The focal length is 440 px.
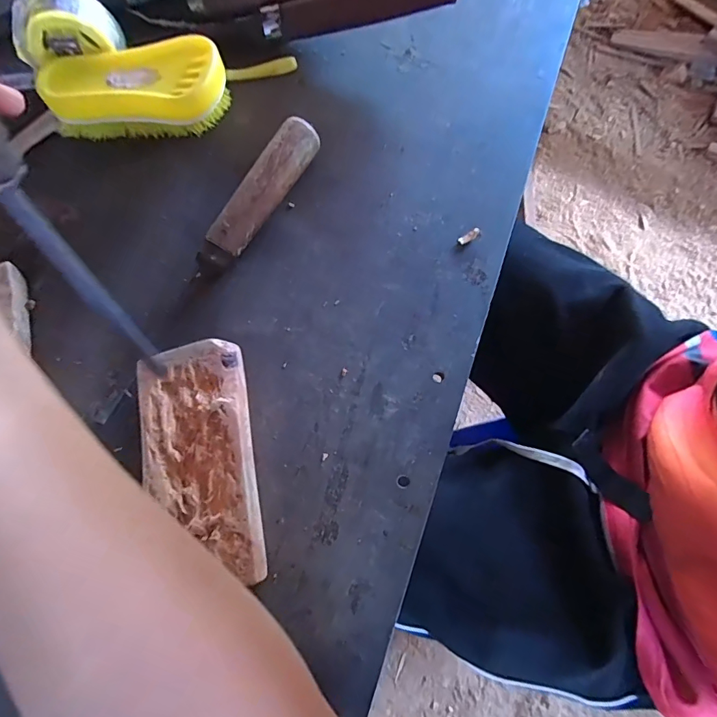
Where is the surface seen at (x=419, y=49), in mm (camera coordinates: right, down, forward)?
(50, -253, 357)

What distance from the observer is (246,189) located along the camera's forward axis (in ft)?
0.953

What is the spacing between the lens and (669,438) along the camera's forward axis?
316 millimetres

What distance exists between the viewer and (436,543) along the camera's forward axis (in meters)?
0.380

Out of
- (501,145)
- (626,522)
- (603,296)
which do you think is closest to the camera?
(501,145)

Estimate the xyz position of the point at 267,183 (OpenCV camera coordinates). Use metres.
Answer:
(-0.060, -0.116, 0.291)

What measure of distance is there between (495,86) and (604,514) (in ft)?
1.236

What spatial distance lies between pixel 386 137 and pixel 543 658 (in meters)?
0.436

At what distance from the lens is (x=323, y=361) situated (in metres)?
0.285

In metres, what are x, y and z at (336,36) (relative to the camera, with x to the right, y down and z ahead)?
(-0.018, -0.259, 0.352)

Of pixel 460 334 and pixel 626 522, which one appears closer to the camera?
pixel 460 334

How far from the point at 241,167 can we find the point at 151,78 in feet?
0.261

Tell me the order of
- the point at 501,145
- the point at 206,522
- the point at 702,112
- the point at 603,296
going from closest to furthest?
the point at 206,522 → the point at 501,145 → the point at 603,296 → the point at 702,112

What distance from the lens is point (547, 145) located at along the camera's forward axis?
4.130 feet

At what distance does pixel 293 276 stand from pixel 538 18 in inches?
12.16

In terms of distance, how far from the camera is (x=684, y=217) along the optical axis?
1167 mm

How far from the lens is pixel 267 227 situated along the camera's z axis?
1.022ft

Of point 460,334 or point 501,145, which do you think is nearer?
point 460,334

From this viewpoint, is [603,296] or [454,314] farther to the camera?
[603,296]

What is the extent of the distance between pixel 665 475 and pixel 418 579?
19.9cm

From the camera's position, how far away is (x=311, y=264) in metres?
0.304

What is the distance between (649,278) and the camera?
1.121 metres

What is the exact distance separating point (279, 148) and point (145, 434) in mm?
203
